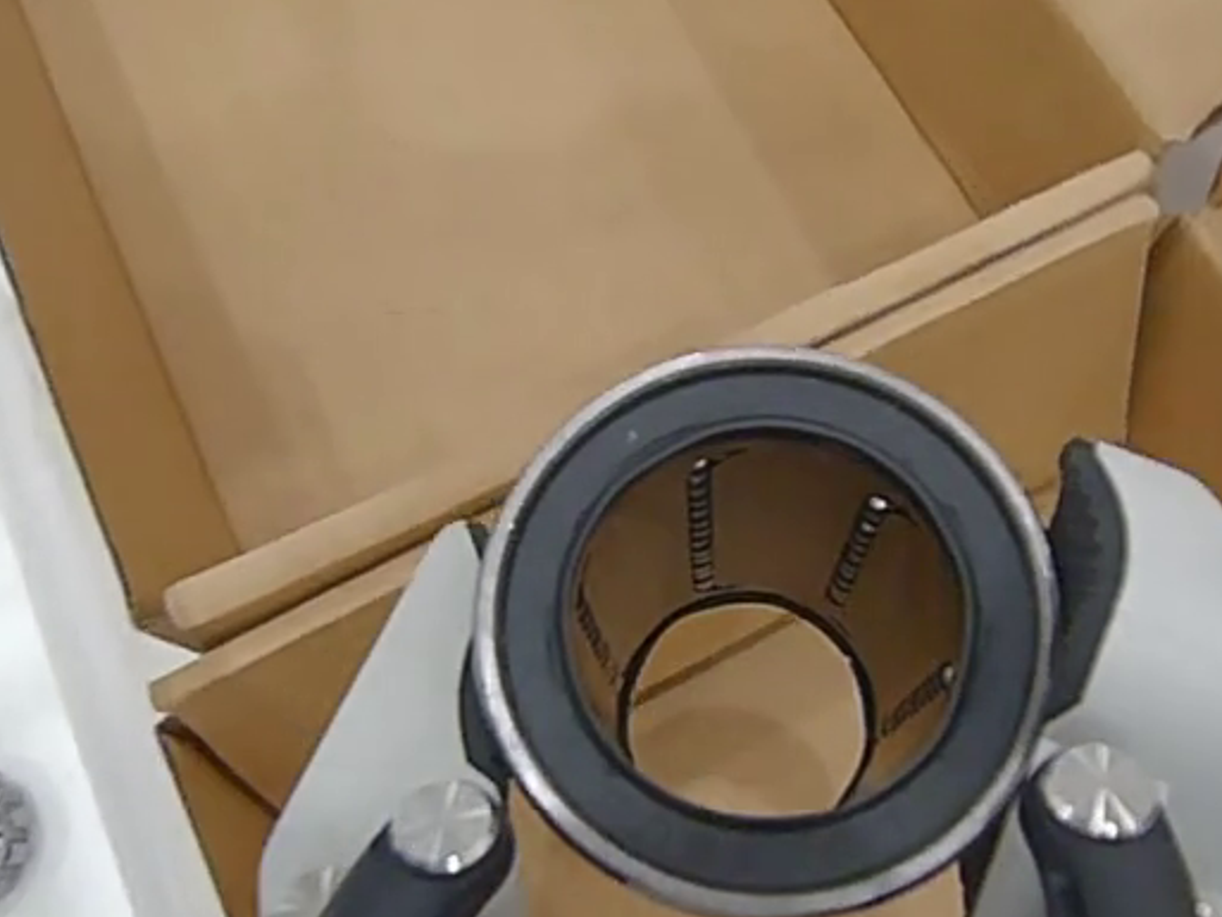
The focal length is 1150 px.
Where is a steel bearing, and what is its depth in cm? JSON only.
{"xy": [815, 489], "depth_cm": 10.8}
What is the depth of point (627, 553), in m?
0.11
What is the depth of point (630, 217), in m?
0.29
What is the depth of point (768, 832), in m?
0.09
